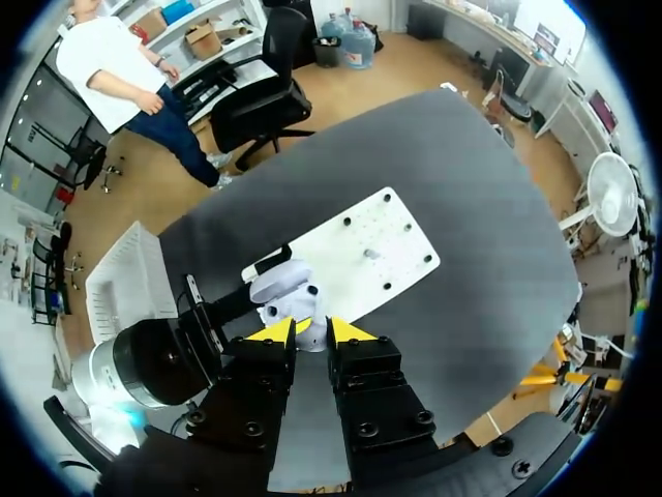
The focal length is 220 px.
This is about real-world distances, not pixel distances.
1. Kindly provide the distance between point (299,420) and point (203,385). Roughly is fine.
Just about 10 inches.
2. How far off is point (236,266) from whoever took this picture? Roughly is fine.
15 inches.
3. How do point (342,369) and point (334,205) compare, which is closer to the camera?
Point (342,369) is closer.
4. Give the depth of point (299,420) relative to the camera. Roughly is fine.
Point (299,420) sits about 11 inches away.
